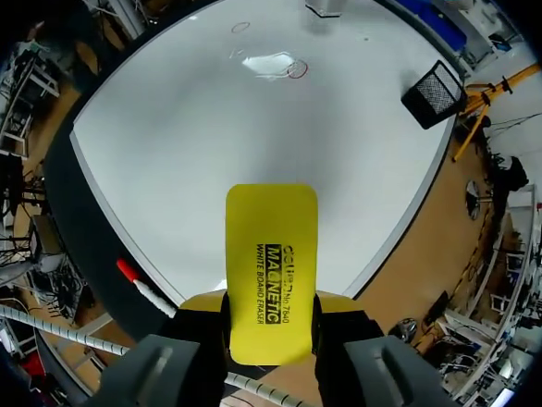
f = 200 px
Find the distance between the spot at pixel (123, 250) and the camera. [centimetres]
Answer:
21.6 cm
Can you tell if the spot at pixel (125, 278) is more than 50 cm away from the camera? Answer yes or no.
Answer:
No
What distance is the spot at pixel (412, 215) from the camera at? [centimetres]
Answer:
23.5 cm
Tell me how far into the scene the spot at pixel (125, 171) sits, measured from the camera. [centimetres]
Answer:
22.2 cm
